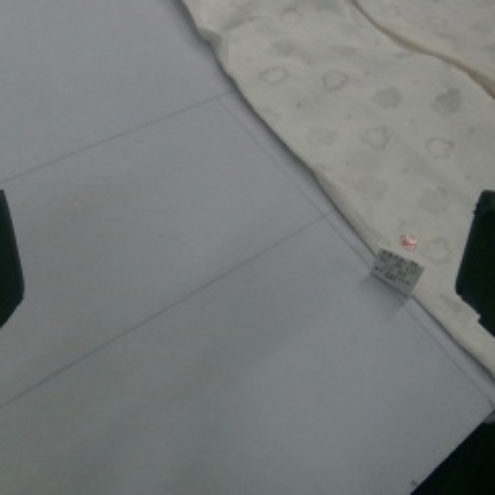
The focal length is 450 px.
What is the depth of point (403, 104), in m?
0.26
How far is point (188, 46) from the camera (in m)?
0.27
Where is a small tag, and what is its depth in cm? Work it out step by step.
Position in the image: (399, 271)
Edges: (376, 261), (415, 280)
Apparent span = sqrt((415 - 376)^2 + (280 - 261)^2) = 43 px
Real span: about 1.8 cm
Depth = focal length * real span / apparent span = 450 * 1.8 / 43 = 18.8 cm
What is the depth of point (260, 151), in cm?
23.4
